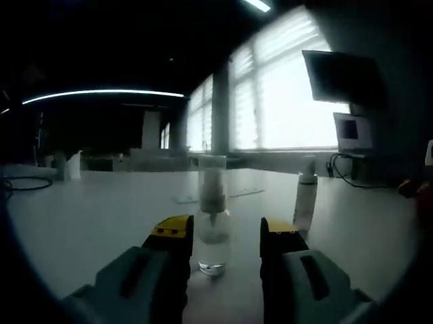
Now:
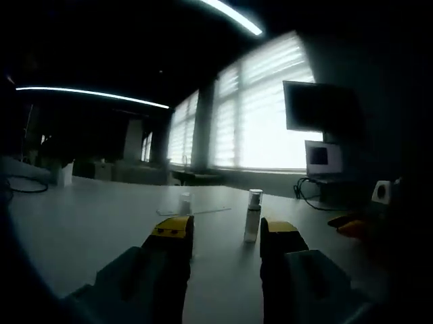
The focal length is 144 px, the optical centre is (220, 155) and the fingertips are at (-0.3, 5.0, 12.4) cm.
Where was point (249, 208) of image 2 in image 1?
[303, 181]
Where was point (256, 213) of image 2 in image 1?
[310, 186]
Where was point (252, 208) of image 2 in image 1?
[307, 181]
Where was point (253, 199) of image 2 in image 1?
[307, 168]
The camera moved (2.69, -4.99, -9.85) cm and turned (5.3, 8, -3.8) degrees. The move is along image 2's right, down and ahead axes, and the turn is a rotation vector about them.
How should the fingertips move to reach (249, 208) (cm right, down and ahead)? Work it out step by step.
Match in image 1: (303, 181)
Lens distortion: too large to triangulate
Depth ≈ 28.6 cm
Right of the camera ≈ 6.1 cm
Down from the camera ≈ 11.1 cm
Offset = (right, down, depth) - fingertips = (6.1, 11.1, 28.6) - (-0.3, 5.0, 12.4) = (6.4, 6.1, 16.2) cm
Between the fingers? no
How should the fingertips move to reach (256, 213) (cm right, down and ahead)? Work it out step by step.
Match in image 1: (310, 186)
Lens distortion: too large to triangulate
Depth ≈ 27.9 cm
Right of the camera ≈ 7.5 cm
Down from the camera ≈ 12.2 cm
Offset = (right, down, depth) - fingertips = (7.5, 12.2, 27.9) - (-0.3, 5.0, 12.4) = (7.8, 7.2, 15.5) cm
Between the fingers? no
